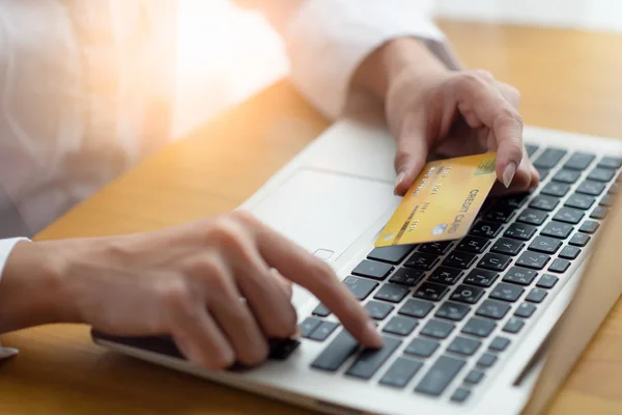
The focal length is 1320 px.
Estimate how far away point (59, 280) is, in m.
0.685
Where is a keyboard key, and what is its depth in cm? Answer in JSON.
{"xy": [372, 359], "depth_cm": 65.9}
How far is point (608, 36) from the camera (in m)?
1.126
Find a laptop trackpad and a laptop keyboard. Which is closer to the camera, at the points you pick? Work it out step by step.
Laptop trackpad: at (324, 210), depth ~ 83.0 cm
Laptop keyboard: at (469, 284), depth ~ 71.6 cm
Depths: 71.6 < 83.0
Closer: laptop keyboard
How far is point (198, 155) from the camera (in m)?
0.949
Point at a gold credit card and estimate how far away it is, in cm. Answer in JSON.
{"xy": [442, 201], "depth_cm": 76.0}
